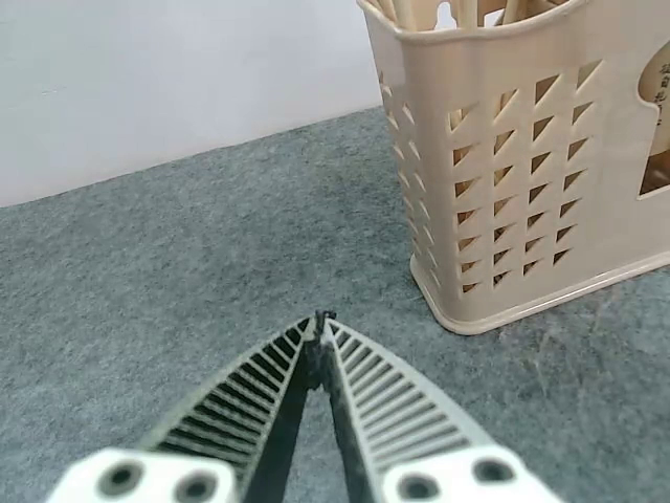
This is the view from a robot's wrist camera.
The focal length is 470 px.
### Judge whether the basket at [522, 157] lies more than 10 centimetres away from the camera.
Yes.

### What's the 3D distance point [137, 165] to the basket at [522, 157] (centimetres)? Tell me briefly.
40.6 centimetres

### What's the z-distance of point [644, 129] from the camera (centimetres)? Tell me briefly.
18.8 centimetres or so.

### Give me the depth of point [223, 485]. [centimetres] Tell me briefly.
I'd estimate 6.9 centimetres.

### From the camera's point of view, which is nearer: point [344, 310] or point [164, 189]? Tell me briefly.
Point [344, 310], I think.

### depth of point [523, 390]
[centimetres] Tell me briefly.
22.1 centimetres or so.

